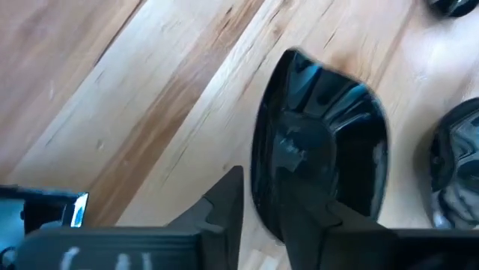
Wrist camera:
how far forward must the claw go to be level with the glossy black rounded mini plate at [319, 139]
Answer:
2.2 centimetres
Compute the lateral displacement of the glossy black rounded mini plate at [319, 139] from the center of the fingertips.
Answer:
right: 3.1 centimetres
